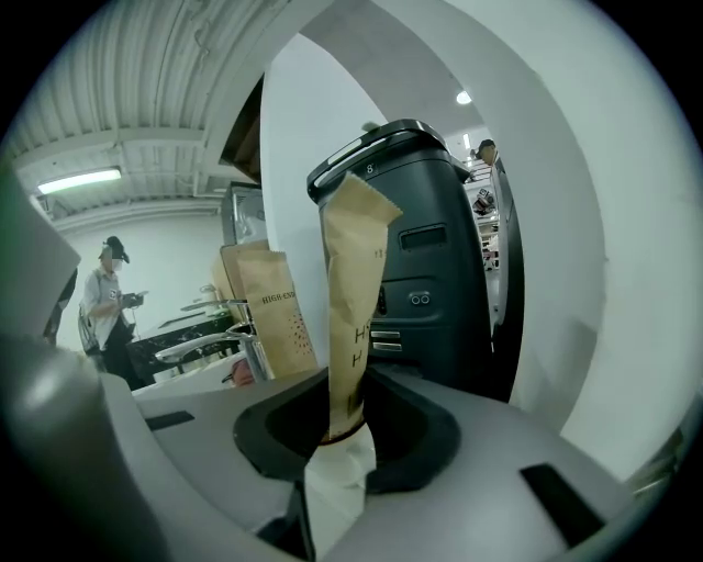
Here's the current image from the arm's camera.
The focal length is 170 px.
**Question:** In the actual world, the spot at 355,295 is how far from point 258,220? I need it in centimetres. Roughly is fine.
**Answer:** 168

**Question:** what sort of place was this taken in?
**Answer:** an indoor room with white walls

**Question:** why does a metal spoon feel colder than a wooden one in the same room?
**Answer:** metal conducts heat away from your hand faster than wood does.

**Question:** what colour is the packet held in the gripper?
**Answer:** tan or light brown

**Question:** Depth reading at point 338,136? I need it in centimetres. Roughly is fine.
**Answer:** 101

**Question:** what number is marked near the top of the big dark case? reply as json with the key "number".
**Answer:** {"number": 8}

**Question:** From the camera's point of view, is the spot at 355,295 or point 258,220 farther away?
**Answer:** point 258,220

